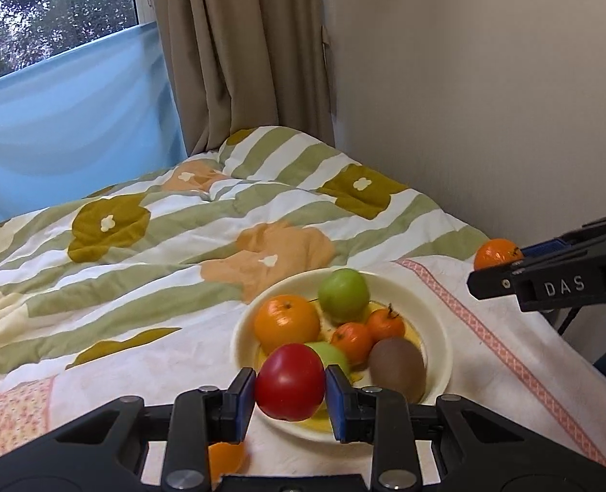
closest to lens, the point at (508,52) or the point at (501,406)	the point at (501,406)
distant one of the point at (308,21), the point at (351,297)	the point at (308,21)
deeper object, the point at (114,51) vs the point at (440,340)	the point at (114,51)
